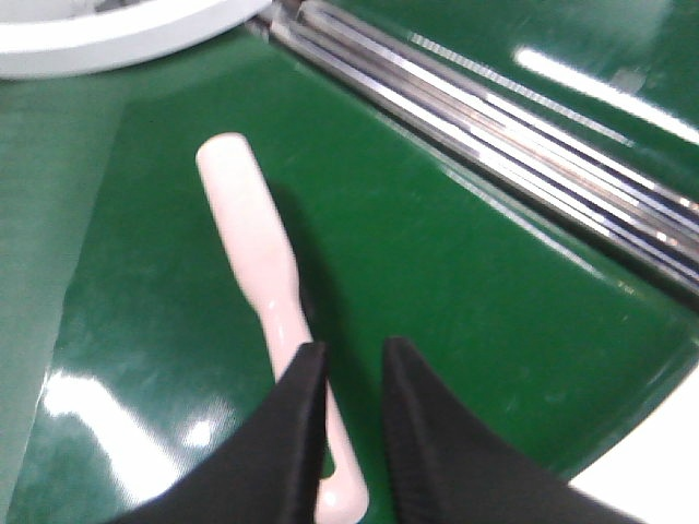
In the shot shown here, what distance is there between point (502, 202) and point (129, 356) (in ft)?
0.916

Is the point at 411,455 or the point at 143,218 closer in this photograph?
the point at 411,455

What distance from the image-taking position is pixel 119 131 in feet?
1.575

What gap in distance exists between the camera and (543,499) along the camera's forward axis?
6.5 centimetres

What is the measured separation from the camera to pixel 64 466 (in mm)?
320

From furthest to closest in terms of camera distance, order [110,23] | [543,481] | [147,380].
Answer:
[110,23]
[147,380]
[543,481]

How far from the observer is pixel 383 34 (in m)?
0.531

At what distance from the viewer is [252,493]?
0.068 meters

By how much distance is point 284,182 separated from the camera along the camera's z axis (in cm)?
43.0

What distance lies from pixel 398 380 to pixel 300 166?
13.90 inches

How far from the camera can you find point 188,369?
1.140 ft

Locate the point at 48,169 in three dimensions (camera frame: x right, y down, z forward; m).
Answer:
(-0.252, -0.063, 0.460)

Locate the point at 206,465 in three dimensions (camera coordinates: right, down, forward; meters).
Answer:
(-0.020, 0.031, 0.077)

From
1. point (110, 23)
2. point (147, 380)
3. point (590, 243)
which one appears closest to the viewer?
point (147, 380)

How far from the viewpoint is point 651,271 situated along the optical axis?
359mm

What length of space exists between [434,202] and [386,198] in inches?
1.42

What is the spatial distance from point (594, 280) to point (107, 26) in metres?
0.473

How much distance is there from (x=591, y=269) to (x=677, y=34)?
260 millimetres

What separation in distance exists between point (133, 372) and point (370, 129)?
0.851 ft

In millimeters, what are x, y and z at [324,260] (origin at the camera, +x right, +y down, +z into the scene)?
(-18, 11, 385)

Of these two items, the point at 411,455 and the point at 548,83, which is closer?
the point at 411,455

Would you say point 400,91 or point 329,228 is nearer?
point 329,228

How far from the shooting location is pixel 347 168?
0.433 metres
